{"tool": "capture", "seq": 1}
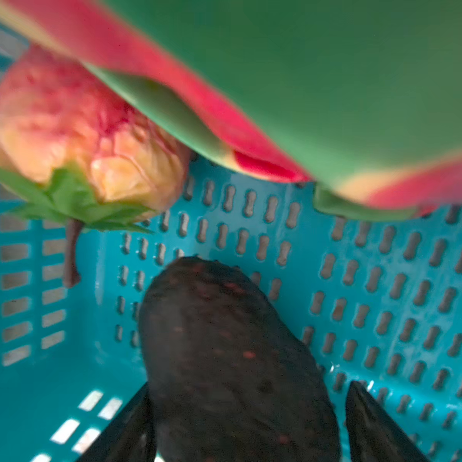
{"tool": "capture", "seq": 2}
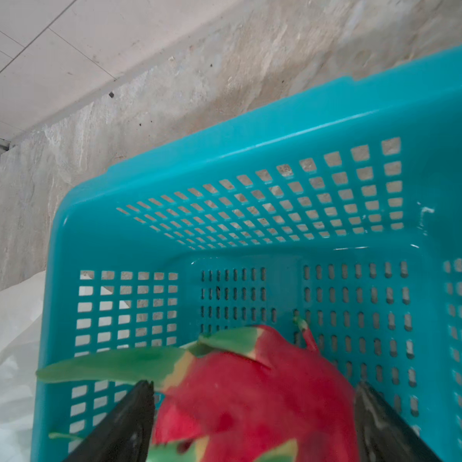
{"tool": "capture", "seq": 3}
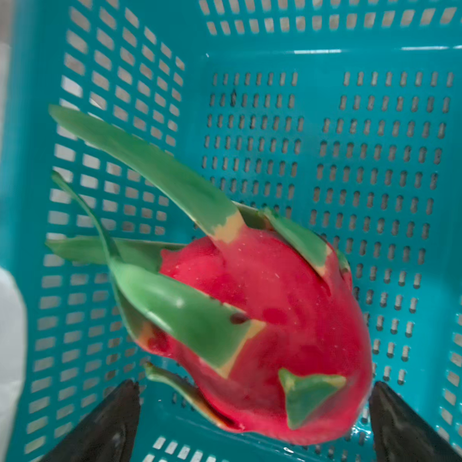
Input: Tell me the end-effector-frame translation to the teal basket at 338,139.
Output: right by 6.0 centimetres; up by 6.8 centimetres; forward by 13.2 centimetres
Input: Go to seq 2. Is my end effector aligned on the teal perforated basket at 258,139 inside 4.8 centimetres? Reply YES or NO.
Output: NO
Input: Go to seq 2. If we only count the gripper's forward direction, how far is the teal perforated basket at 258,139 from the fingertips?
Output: 5.1 centimetres
